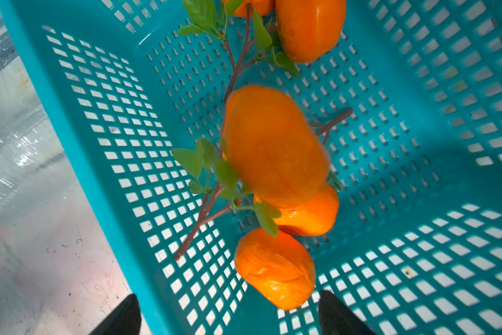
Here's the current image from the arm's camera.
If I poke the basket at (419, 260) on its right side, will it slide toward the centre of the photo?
Yes
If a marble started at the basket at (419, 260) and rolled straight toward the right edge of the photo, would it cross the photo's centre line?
No
